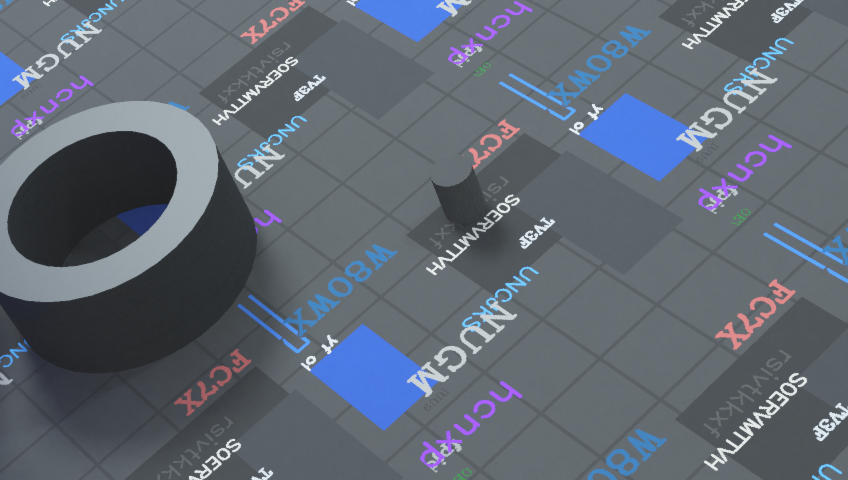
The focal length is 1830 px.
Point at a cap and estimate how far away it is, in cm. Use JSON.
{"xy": [458, 189], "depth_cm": 74.6}
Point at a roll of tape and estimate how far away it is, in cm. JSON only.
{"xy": [142, 279], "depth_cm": 72.6}
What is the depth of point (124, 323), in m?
0.738
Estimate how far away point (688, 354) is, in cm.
68.5
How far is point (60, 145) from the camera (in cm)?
79.0
